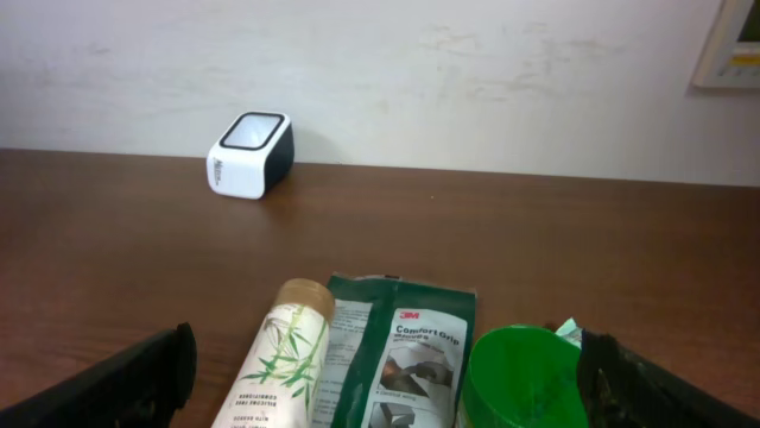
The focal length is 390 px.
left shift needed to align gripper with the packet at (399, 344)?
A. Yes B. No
B

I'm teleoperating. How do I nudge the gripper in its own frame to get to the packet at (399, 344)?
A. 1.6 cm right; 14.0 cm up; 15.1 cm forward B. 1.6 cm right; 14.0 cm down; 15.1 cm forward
B

